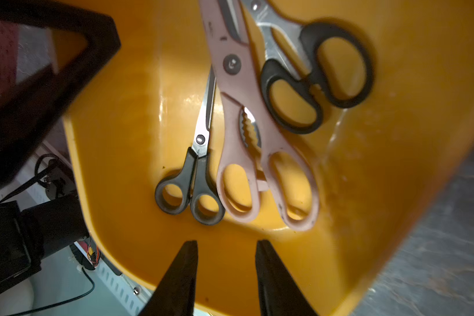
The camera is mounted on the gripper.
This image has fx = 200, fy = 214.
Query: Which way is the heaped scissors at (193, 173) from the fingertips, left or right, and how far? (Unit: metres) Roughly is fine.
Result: 0.03m to the left
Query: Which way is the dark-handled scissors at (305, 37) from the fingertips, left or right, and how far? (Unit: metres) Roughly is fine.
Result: 0.05m to the right
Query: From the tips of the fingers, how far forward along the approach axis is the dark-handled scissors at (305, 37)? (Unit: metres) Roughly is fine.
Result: 0.07m
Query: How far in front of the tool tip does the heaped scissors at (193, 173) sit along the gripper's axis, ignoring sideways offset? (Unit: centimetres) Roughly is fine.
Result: 8cm
